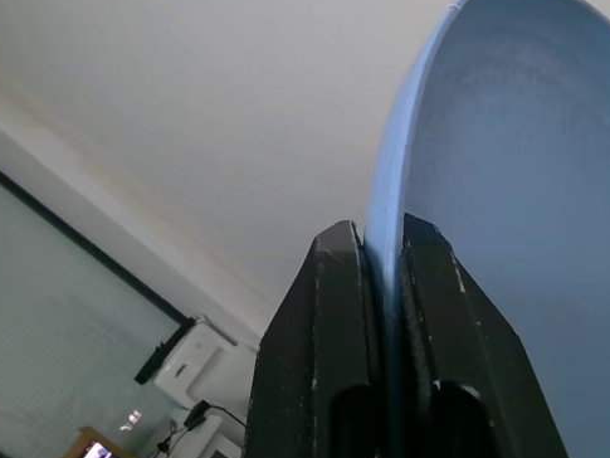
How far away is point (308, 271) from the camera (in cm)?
7.4

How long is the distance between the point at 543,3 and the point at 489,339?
0.122m

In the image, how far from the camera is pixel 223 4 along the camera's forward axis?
0.819 meters

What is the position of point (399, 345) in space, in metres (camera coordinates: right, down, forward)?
(0.013, 0.016, 0.071)

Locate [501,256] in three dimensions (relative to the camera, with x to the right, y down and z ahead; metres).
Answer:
(0.054, 0.007, 0.135)

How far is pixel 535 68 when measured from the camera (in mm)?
155

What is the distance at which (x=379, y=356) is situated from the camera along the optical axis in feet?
0.237

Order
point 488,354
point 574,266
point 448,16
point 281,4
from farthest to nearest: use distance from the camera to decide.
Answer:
point 281,4 → point 574,266 → point 448,16 → point 488,354

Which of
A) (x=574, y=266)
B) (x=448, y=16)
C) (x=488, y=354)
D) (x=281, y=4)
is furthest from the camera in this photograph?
(x=281, y=4)

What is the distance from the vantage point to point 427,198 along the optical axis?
0.391ft

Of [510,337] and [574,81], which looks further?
[574,81]

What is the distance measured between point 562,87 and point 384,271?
12.9 centimetres

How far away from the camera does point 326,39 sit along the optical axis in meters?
0.787

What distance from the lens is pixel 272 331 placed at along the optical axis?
68mm

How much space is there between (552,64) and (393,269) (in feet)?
0.415

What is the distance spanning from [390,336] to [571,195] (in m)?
0.124

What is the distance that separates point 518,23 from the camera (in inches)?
5.66

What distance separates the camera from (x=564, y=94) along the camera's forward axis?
165mm

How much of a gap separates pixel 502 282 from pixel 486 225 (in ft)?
0.052

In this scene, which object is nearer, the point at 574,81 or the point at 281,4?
the point at 574,81

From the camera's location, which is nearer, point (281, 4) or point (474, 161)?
point (474, 161)

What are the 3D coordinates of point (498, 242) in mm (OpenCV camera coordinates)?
(53, 4, 136)

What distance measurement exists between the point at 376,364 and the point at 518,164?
0.107m
